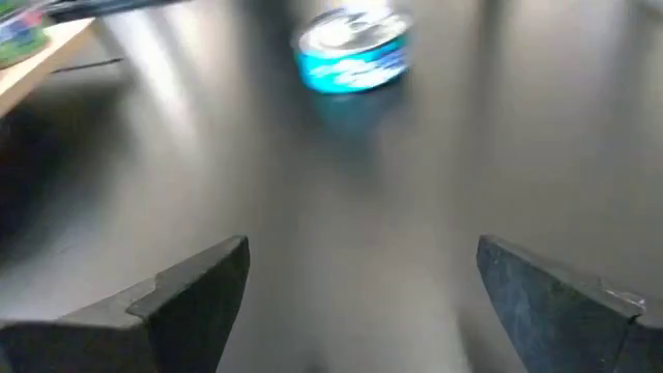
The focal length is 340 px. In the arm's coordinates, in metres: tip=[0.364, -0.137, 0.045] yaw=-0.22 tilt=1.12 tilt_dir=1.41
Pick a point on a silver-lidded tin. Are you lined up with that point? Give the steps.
Silver-lidded tin: at (344, 51)
Where the gripper would land if lowered straight down: (372, 309)
Offset right in the image: about -0.006 m
Offset up in the image: about 0.172 m
Image right, in the arm's axes = (cos(yaw), sin(yaw)) = (cos(-0.22), sin(-0.22)) = (0.976, -0.218)
Image up, in the arm's axes = (-sin(yaw), cos(yaw)) = (0.218, 0.976)
Move = offset right * image right + offset up * image up = -0.006 * (0.976, -0.218) + 0.172 * (0.218, 0.976) = (0.032, 0.169) m
Target = tip + move = (0.364, -0.137) + (0.032, 0.169) = (0.396, 0.032) m
Length of the move = sqrt(0.032^2 + 0.169^2) = 0.172 m
Lined up (within 0.02 m)? 0.172 >= 0.02, so no
